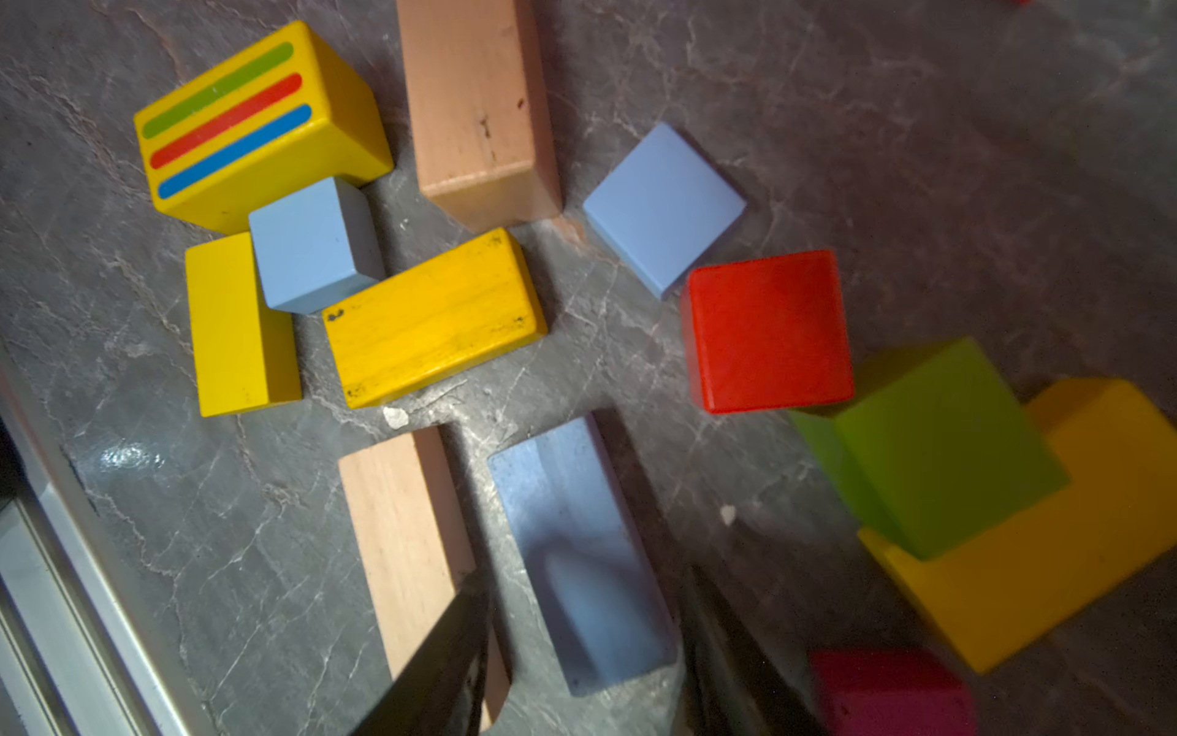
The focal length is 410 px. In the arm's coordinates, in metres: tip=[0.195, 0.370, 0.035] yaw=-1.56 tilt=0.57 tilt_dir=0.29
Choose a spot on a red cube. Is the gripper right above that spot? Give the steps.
Red cube: pixel (767, 332)
Where the gripper would land: (589, 580)
Error right in the image ≈ 0.040 m
Error up in the image ≈ 0.056 m
Image right, in the arm's axes = (cos(yaw), sin(yaw)) = (cos(-1.56), sin(-1.56)) = (0.011, -1.000)
Image up, in the arm's axes = (-sin(yaw), cos(yaw)) = (1.000, 0.011)
Move = error right * image right + error up * image up = 0.040 * (0.011, -1.000) + 0.056 * (1.000, 0.011) = (0.056, -0.039) m
New position = tip + move = (0.195, 0.370) + (0.056, -0.039) = (0.251, 0.331) m
Distance to move = sqrt(0.056^2 + (-0.039)^2) = 0.068 m
Lined up (within 0.02 m)? 0.068 >= 0.02, so no
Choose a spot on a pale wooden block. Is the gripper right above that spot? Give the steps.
Pale wooden block: pixel (401, 529)
Where the gripper would land: (589, 580)
Error right in the image ≈ -0.051 m
Error up in the image ≈ 0.009 m
Image right, in the arm's axes = (cos(yaw), sin(yaw)) = (cos(-1.56), sin(-1.56)) = (0.011, -1.000)
Image up, in the arm's axes = (-sin(yaw), cos(yaw)) = (1.000, 0.011)
Move = error right * image right + error up * image up = -0.051 * (0.011, -1.000) + 0.009 * (1.000, 0.011) = (0.008, 0.051) m
New position = tip + move = (0.195, 0.370) + (0.008, 0.051) = (0.203, 0.421) m
Distance to move = sqrt(0.008^2 + 0.051^2) = 0.052 m
Lined up (within 0.02 m)? 0.052 >= 0.02, so no
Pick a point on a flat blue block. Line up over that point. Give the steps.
Flat blue block: pixel (662, 207)
Where the gripper would land: (589, 580)
Error right in the image ≈ 0.019 m
Error up in the image ≈ 0.087 m
Image right, in the arm's axes = (cos(yaw), sin(yaw)) = (cos(-1.56), sin(-1.56)) = (0.011, -1.000)
Image up, in the arm's axes = (-sin(yaw), cos(yaw)) = (1.000, 0.011)
Move = error right * image right + error up * image up = 0.019 * (0.011, -1.000) + 0.087 * (1.000, 0.011) = (0.087, -0.018) m
New position = tip + move = (0.195, 0.370) + (0.087, -0.018) = (0.282, 0.352) m
Distance to move = sqrt(0.087^2 + (-0.018)^2) = 0.089 m
Lined up before the move (within 0.02 m)? 0.089 >= 0.02, so no
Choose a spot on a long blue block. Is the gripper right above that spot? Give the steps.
Long blue block: pixel (561, 504)
Where the gripper would land: (589, 580)
Error right in the image ≈ -0.007 m
Error up in the image ≈ 0.017 m
Image right, in the arm's axes = (cos(yaw), sin(yaw)) = (cos(-1.56), sin(-1.56)) = (0.011, -1.000)
Image up, in the arm's axes = (-sin(yaw), cos(yaw)) = (1.000, 0.011)
Move = error right * image right + error up * image up = -0.007 * (0.011, -1.000) + 0.017 * (1.000, 0.011) = (0.017, 0.007) m
New position = tip + move = (0.195, 0.370) + (0.017, 0.007) = (0.212, 0.377) m
Distance to move = sqrt(0.017^2 + 0.007^2) = 0.018 m
Lined up (within 0.02 m)? 0.018 < 0.02, so yes
